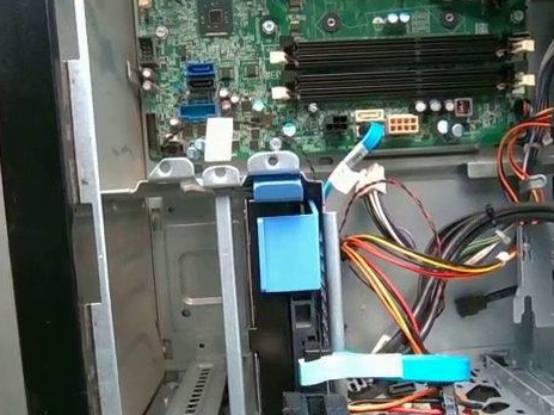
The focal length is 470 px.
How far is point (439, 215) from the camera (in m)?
0.32
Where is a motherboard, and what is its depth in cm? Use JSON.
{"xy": [307, 39], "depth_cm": 29.3}
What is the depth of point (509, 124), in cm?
30.3
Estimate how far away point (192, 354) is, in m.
0.32
